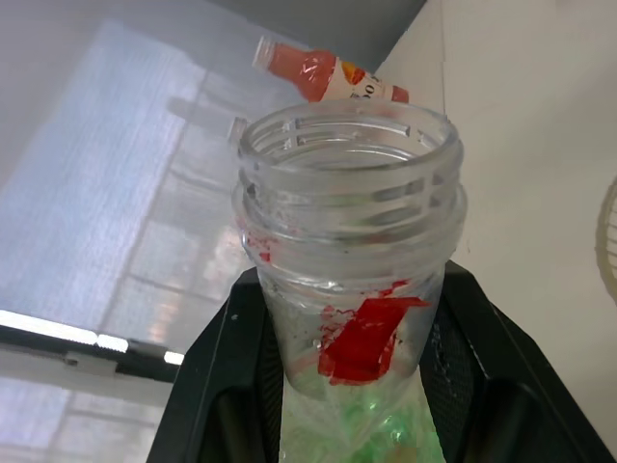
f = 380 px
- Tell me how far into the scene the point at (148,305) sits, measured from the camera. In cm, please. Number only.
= 67.8
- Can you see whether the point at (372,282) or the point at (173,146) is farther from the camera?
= point at (173,146)
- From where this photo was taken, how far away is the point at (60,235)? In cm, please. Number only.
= 66.4
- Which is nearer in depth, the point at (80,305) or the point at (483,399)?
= point at (483,399)
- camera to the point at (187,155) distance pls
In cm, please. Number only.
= 77.8
